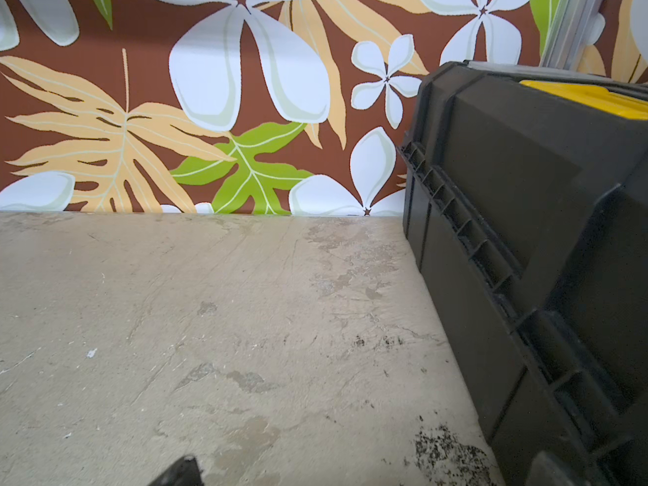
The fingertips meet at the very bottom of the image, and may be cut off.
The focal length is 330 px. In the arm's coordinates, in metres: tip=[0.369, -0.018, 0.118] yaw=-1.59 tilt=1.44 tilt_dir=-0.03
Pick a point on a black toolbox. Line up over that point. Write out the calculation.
Black toolbox: at (610, 244)
Spot straight below the gripper: below the picture
Error right in the picture ≈ 0.088 m
Error up in the picture ≈ 0.059 m
Picture right, in the arm's axes = (cos(yaw), sin(yaw)) = (cos(-1.59), sin(-1.59)) = (-0.019, -1.000)
Picture up, in the arm's axes = (-sin(yaw), cos(yaw)) = (1.000, -0.019)
Move = error right · picture right + error up · picture up = 0.088 · (-0.019, -1.000) + 0.059 · (1.000, -0.019) = (0.057, -0.089) m
Target = tip + move = (0.369, -0.018) + (0.057, -0.089) = (0.426, -0.107) m
Distance to move = √(0.057² + (-0.089)²) = 0.106 m
Already lined up (within 0.02 m)? 0.106 ≥ 0.02, so no
